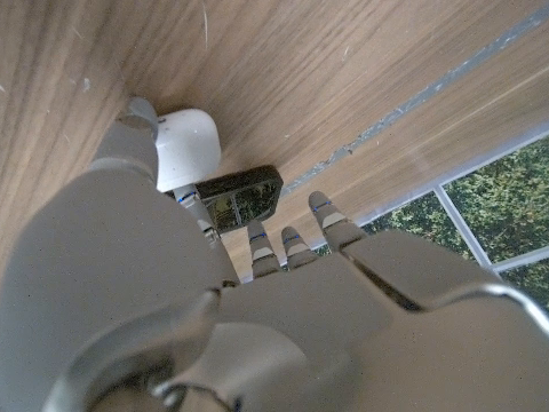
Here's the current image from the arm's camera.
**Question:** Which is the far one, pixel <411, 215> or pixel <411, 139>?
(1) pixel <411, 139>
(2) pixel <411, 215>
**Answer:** 2

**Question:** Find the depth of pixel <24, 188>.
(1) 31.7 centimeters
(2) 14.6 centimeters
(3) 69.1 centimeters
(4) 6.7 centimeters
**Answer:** 2

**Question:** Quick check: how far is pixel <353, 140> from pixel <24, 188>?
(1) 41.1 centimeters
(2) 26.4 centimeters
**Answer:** 2

